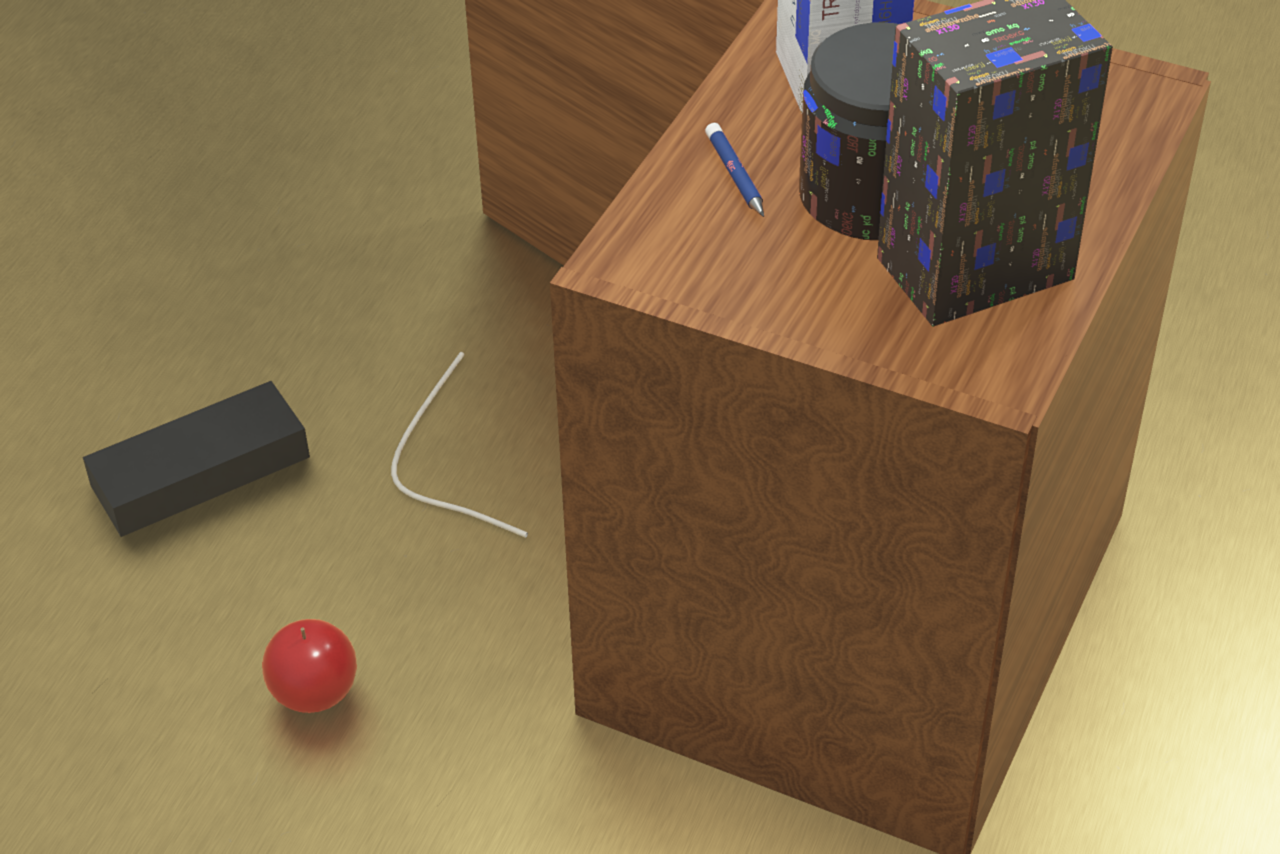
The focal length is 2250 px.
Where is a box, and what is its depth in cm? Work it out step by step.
Location: (989, 152)
Edge pixels: (885, 154), (1092, 170)
Span in pixels = sqrt((1092 - 885)^2 + (170 - 154)^2) = 208 px
Actual span ≈ 11.2 cm
Depth = focal length * actual span / span in pixels = 2250 * 11.2 / 208 = 121.2 cm
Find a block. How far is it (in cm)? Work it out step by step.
Location: (196, 457)
Edge pixels: (98, 498), (295, 416)
Span in pixels = sqrt((295 - 98)^2 + (498 - 416)^2) = 213 px
Actual span ≈ 16.1 cm
Depth = focal length * actual span / span in pixels = 2250 * 16.1 / 213 = 170.1 cm
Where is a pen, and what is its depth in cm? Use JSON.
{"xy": [735, 168], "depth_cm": 133.4}
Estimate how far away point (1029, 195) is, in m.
1.208
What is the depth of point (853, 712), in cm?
142.1
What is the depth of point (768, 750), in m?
1.491
